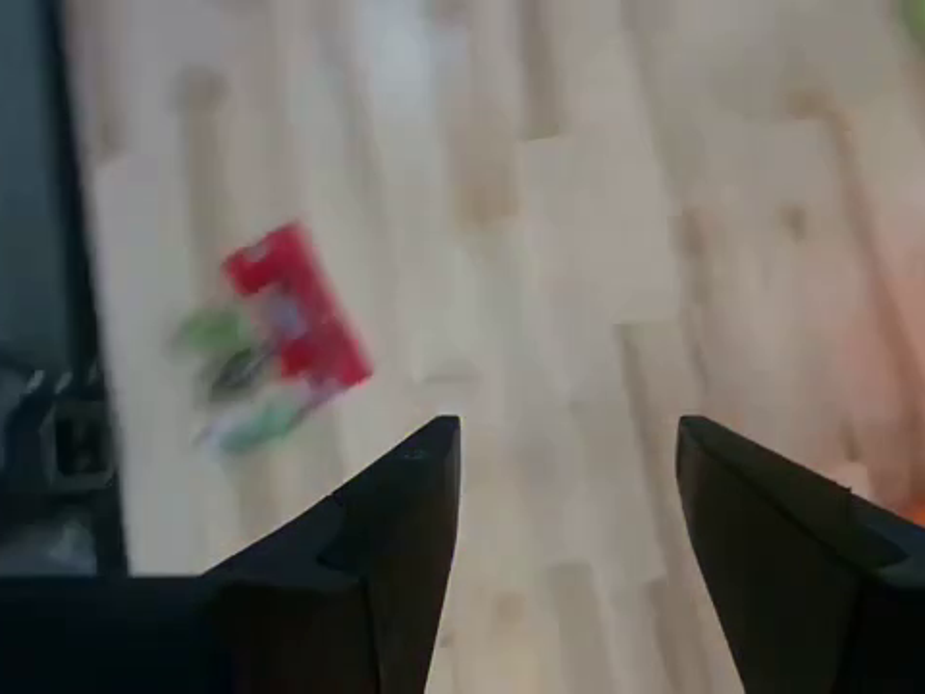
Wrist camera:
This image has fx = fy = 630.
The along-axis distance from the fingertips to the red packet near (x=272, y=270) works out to 29.2 cm.
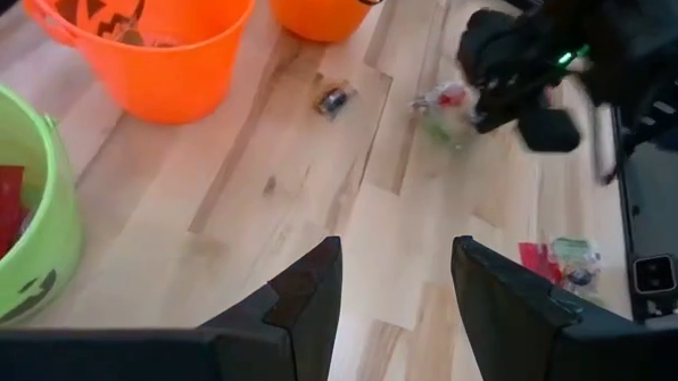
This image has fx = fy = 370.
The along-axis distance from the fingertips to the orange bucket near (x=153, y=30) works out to 29.8 cm.
